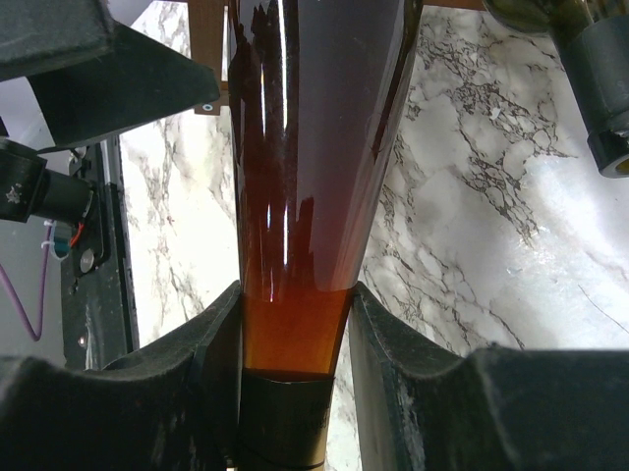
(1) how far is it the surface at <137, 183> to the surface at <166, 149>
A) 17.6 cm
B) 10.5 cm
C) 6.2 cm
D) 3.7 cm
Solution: C
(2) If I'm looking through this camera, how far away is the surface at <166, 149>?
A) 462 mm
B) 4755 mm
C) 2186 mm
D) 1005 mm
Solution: A
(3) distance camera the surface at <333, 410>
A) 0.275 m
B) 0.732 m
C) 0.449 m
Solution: A
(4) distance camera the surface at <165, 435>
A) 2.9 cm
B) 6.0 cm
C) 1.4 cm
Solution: B
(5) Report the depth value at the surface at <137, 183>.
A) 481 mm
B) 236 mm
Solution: A
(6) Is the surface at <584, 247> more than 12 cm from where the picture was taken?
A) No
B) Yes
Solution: B
